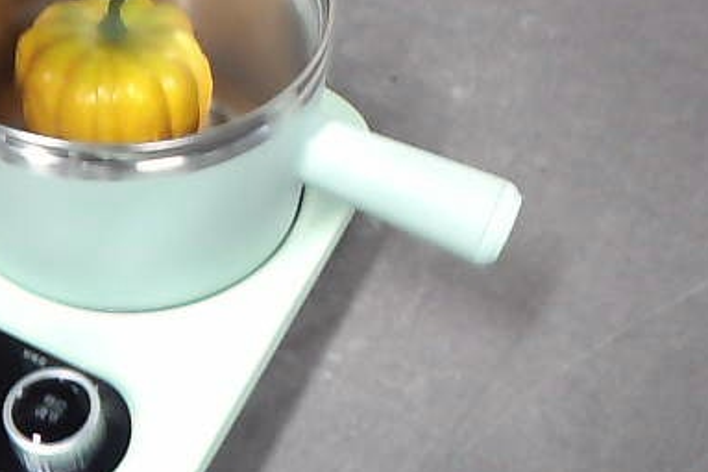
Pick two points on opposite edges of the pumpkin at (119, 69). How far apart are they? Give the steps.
Physical size ≈ 8.0 cm
Edge pixels: (13, 69), (211, 69)
Size in the image = 211 - 13 = 198 px
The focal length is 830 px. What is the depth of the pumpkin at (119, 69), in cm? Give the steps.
Depth = focal length · physical size / size in the image = 830 · 8.0 / 198 = 33.5 cm
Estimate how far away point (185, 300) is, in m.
0.34
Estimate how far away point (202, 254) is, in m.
0.32
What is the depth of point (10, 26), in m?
0.34
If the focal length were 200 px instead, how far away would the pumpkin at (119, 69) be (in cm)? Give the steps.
Depth = focal length · physical size / size in the image = 200 · 8.0 / 198 = 8.1 cm
